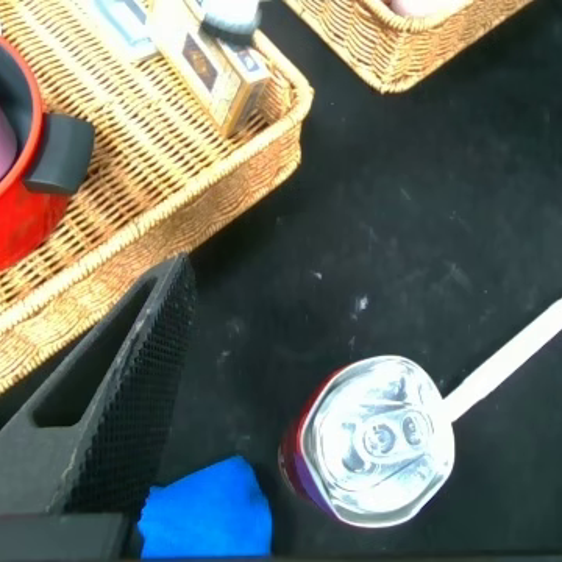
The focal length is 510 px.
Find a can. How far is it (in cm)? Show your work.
Location: (366, 458)
Endpoints: (326, 511), (425, 374)
Size in pixels = √((425 - 326)² + (511 - 374)²) = 169 px
Physical size ≈ 5.6 cm
Distance from the camera = focal length · physical size / size in pixels = 510 · 5.6 / 169 = 16.9 cm
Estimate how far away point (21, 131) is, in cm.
29.9
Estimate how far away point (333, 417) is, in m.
0.167
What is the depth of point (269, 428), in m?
0.304
